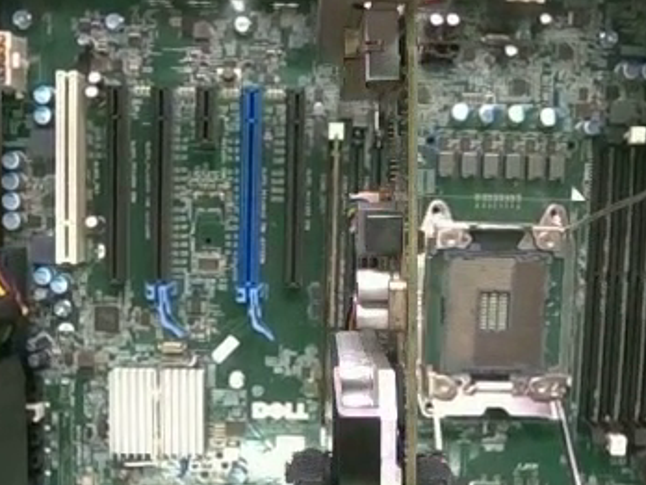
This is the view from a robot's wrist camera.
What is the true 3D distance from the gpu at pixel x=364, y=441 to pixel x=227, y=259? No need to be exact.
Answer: ~223 millimetres
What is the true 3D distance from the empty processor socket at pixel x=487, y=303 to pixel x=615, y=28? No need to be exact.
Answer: ~142 millimetres
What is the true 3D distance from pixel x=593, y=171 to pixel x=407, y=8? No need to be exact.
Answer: ~237 millimetres
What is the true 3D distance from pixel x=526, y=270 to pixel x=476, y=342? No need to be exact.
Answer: ~42 millimetres
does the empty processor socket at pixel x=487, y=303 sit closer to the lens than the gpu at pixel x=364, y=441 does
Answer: no
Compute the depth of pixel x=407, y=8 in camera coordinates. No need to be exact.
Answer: ~134 millimetres
